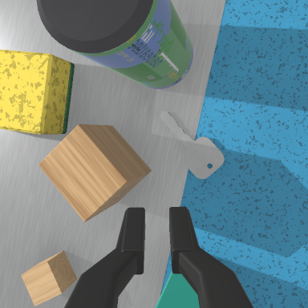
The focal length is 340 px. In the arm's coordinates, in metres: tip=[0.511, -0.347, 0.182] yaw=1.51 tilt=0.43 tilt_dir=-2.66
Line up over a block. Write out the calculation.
Block: at (94, 168)
Where the gripper would land: (182, 190)
Gap right in the image: about -0.045 m
Gap up in the image: about 0.023 m
Image right, in the arm's axes = (cos(yaw), sin(yaw)) = (cos(1.51), sin(1.51)) = (0.061, 0.998)
Image up, in the arm's axes = (-sin(yaw), cos(yaw)) = (-0.998, 0.061)
Move = gap right * image right + gap up * image up = -0.045 * (0.061, 0.998) + 0.023 * (-0.998, 0.061) = (-0.026, -0.044) m
Target = tip + move = (0.511, -0.347) + (-0.026, -0.044) = (0.485, -0.391) m
Distance to move = sqrt((-0.026)^2 + (-0.044)^2) = 0.051 m
Lined up already (within 0.02 m)? 0.051 >= 0.02, so no
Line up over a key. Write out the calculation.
Key: at (195, 150)
Where the gripper would land: (182, 190)
Gap right in the image: about 0.012 m
Gap up in the image: about 0.031 m
Image right, in the arm's axes = (cos(yaw), sin(yaw)) = (cos(1.51), sin(1.51)) = (0.061, 0.998)
Image up, in the arm's axes = (-sin(yaw), cos(yaw)) = (-0.998, 0.061)
Move = gap right * image right + gap up * image up = 0.012 * (0.061, 0.998) + 0.031 * (-0.998, 0.061) = (-0.030, 0.014) m
Target = tip + move = (0.511, -0.347) + (-0.030, 0.014) = (0.481, -0.333) m
Distance to move = sqrt((-0.030)^2 + 0.014^2) = 0.033 m
Lined up already (within 0.02 m)? 0.033 >= 0.02, so no
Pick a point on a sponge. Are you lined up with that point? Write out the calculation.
Sponge: at (7, 90)
Where the gripper would land: (182, 190)
Gap right in the image: about -0.125 m
Gap up in the image: about 0.079 m
Image right, in the arm's axes = (cos(yaw), sin(yaw)) = (cos(1.51), sin(1.51)) = (0.061, 0.998)
Image up, in the arm's axes = (-sin(yaw), cos(yaw)) = (-0.998, 0.061)
Move = gap right * image right + gap up * image up = -0.125 * (0.061, 0.998) + 0.079 * (-0.998, 0.061) = (-0.086, -0.120) m
Target = tip + move = (0.511, -0.347) + (-0.086, -0.120) = (0.425, -0.467) m
Distance to move = sqrt((-0.086)^2 + (-0.120)^2) = 0.148 m
Lined up (within 0.02 m)? 0.148 >= 0.02, so no
